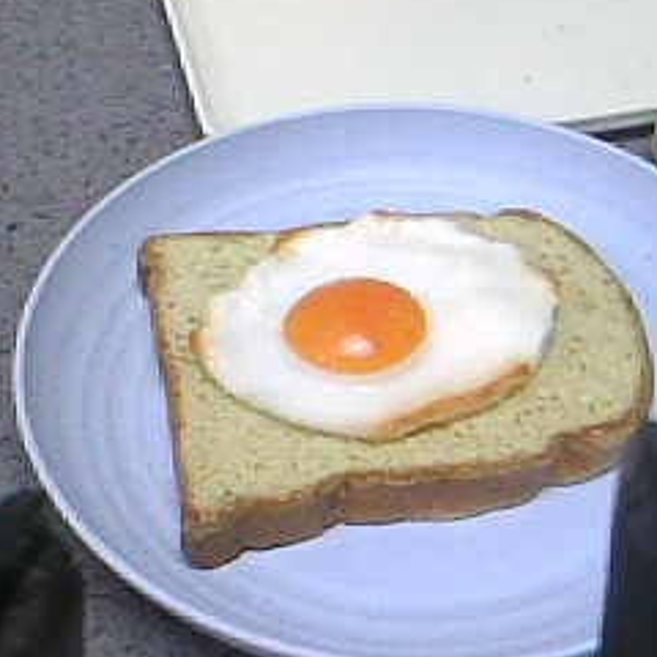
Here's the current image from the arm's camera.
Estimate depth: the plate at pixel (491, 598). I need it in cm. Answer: Maybe 35.1 cm.
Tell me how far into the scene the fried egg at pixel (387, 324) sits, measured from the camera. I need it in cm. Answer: The fried egg at pixel (387, 324) sits about 37.9 cm away.
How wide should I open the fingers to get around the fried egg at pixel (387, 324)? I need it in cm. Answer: My estimate is 10.2 cm.
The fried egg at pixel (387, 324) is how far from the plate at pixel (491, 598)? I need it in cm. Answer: Close to 8.1 cm.
